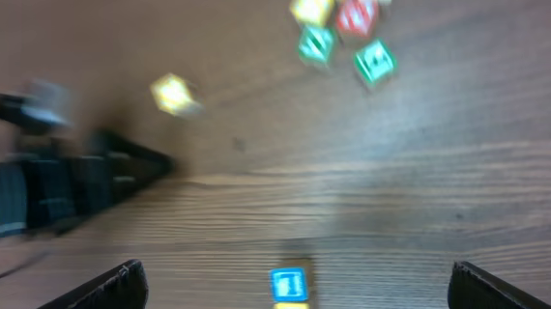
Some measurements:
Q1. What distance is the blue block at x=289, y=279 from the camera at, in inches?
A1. The camera is 11.2 inches from the blue block at x=289, y=279.

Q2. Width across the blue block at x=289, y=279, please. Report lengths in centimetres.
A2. That'd be about 3.3 centimetres.

